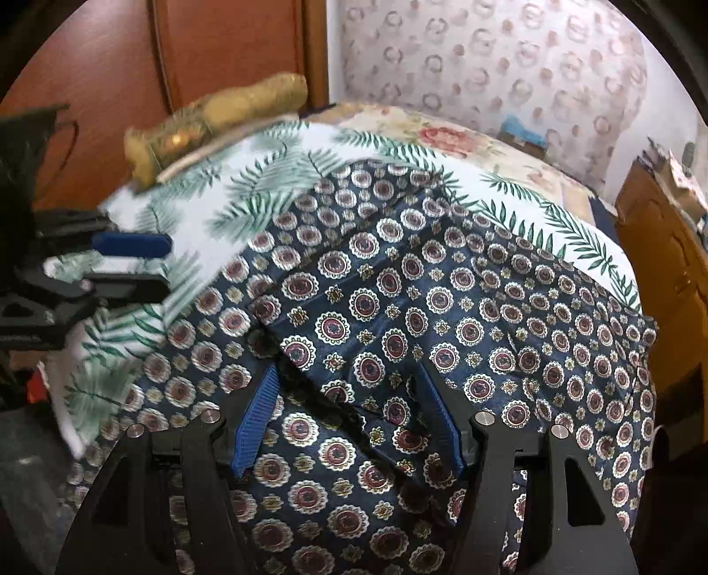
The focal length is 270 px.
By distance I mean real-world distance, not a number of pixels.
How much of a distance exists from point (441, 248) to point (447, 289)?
3.1cm

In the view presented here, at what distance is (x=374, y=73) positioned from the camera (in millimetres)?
1621

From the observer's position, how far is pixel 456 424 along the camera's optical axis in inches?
2.88

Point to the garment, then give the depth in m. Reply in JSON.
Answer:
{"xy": [443, 310], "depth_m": 0.146}

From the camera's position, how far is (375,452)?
108 millimetres

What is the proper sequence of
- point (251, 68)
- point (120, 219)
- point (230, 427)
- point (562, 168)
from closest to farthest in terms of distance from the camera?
point (230, 427)
point (120, 219)
point (251, 68)
point (562, 168)

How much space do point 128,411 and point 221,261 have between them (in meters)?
0.128

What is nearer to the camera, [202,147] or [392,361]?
[392,361]

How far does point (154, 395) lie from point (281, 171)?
25.0 cm

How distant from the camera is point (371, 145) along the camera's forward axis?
0.309 meters

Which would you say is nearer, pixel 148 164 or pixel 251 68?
pixel 148 164

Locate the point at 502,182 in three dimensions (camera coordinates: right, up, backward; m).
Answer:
(0.181, 0.128, -0.261)

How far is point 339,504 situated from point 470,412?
0.072m

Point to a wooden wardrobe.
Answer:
(111, 89)

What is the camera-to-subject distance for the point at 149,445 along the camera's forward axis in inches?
2.18

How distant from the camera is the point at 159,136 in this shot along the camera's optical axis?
0.907ft

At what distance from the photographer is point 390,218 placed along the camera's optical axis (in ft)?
0.537

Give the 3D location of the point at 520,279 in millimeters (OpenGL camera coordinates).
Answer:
(121, 9, -163)

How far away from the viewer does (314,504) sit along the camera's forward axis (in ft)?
0.310
